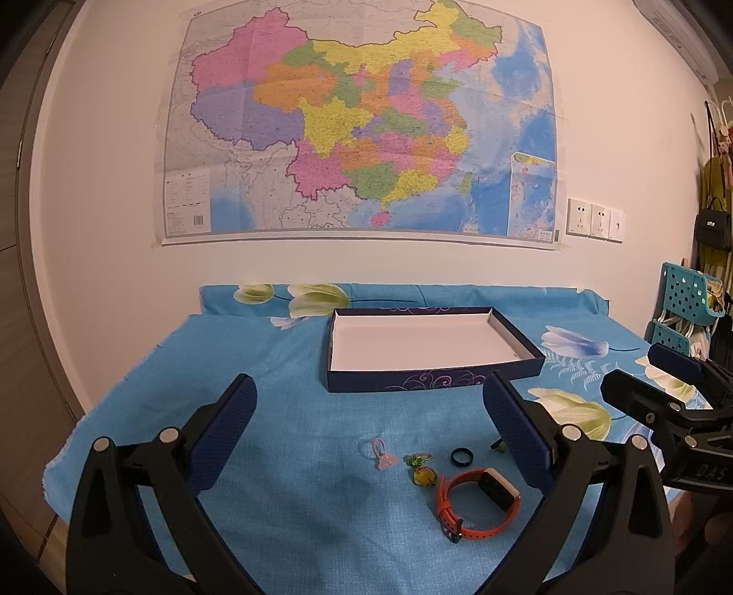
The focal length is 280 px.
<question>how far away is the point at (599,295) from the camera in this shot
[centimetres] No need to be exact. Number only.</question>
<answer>61</answer>
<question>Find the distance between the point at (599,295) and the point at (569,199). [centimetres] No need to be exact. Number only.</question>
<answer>31</answer>
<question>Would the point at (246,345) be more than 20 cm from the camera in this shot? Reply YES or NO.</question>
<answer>YES</answer>
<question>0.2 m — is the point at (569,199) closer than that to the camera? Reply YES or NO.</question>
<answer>NO</answer>
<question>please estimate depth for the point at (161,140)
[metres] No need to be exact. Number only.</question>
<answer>0.45</answer>
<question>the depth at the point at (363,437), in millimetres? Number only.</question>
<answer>258</answer>
